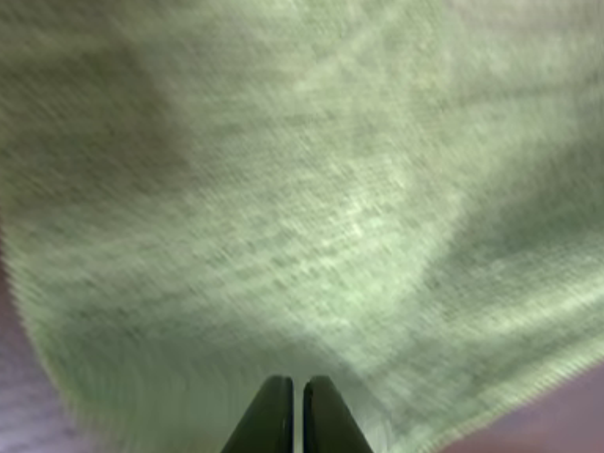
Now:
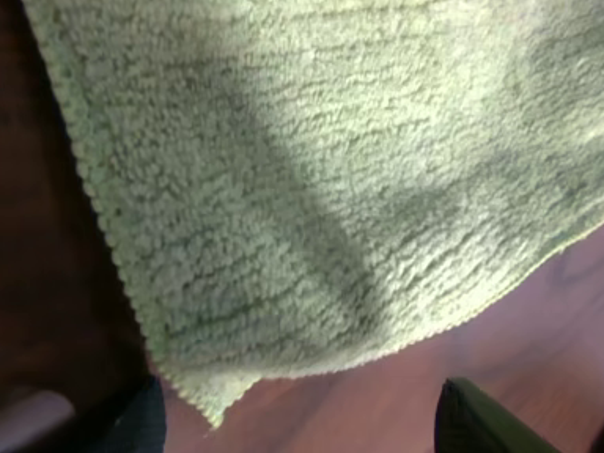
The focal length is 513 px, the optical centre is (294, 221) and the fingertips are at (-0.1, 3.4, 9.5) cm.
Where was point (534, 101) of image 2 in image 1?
[452, 293]
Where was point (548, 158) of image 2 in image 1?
[464, 345]
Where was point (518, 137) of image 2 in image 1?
[435, 325]
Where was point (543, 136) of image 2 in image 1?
[460, 324]
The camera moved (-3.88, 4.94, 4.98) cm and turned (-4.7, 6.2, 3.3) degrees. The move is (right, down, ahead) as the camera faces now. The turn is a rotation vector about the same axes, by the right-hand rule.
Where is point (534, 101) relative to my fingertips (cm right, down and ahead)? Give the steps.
Same point in image 1: (452, 293)
Lens distortion: small
Corrected for the turn = (452, 293) rotated by (4.7, -6.2, -3.3) degrees = (395, 242)
Parallax in y = 242 - 101 = 141 px
Pixels from centre = 242 - 221 = 21 px
Depth = (focal length × move down - pixels from centre × move ahead) / parallax = (513 × 4.94 - 21 × 4.98) / 141 = (2534.22 - 104.58) / 141 = 2429.64 / 141 = 17.2 cm
Right of the camera = (x - centre x) × depth / focal length = (534 - 294) × 17.2 / 513 = 8.0 cm
Down from the camera = (y - centre y) × depth / focal length = (101 - 221) × 17.2 / 513 = -4.0 cm
Offset = (right, down, depth) - fingertips = (8.0, -4.0, 17.2) - (-0.1, 3.4, 9.5) = (8.1, -7.4, 7.7) cm
Would the fingertips close on that exact spot? no
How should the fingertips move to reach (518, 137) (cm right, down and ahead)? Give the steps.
Same point in image 1: (435, 325)
Lens distortion: small
Corrected for the turn = (435, 325) rotated by (4.7, -6.2, -3.3) degrees = (380, 273)
Parallax in x = 380 - 518 = -138 px
Pixels from centre = 380 - 294 = 86 px
Depth = (focal length × move right - pixels from centre × move ahead) / parallax = (513 × (-3.88) - 86 × 4.98) / (-138) = (-1990.44 - 428.28) / (-138) = -2418.72 / (-138) = 17.5 cm
Right of the camera = (x - centre x) × depth / focal length = (518 - 294) × 17.5 / 513 = 7.6 cm
Down from the camera = (y - centre y) × depth / focal length = (137 - 221) × 17.5 / 513 = -2.9 cm
Offset = (right, down, depth) - fingertips = (7.6, -2.9, 17.5) - (-0.1, 3.4, 9.5) = (7.7, -6.3, 8.0) cm
Would the fingertips close on that exact spot? no
